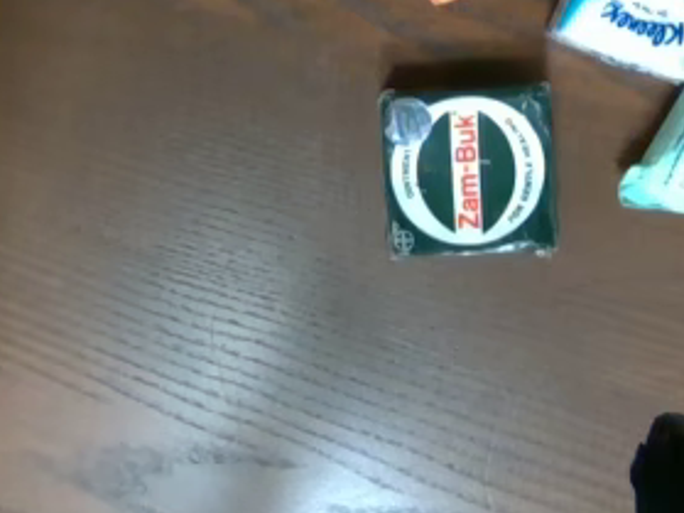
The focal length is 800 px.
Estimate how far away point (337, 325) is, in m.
0.338
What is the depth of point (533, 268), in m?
0.320
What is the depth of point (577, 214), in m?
0.314
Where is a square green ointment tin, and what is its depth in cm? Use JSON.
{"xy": [469, 141], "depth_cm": 29.3}
